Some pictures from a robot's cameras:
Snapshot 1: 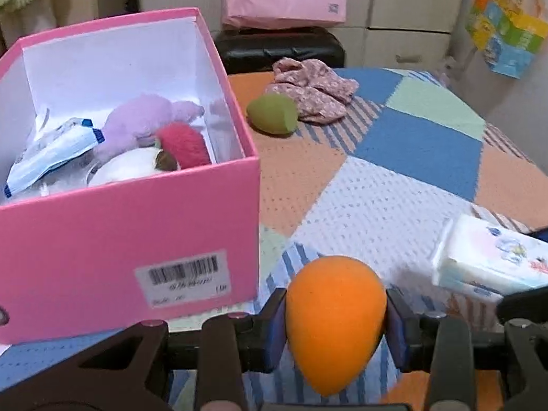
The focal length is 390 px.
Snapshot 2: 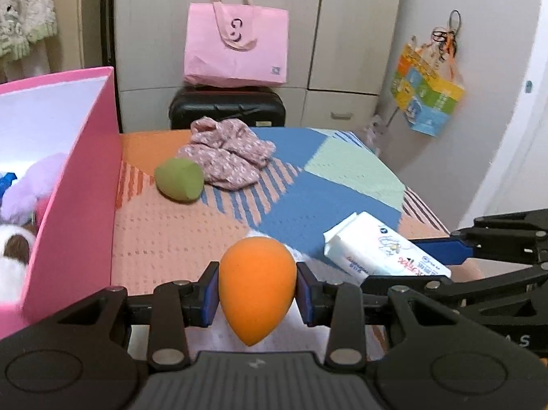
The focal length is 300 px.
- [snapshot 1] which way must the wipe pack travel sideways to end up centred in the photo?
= right
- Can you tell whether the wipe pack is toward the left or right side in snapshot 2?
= right
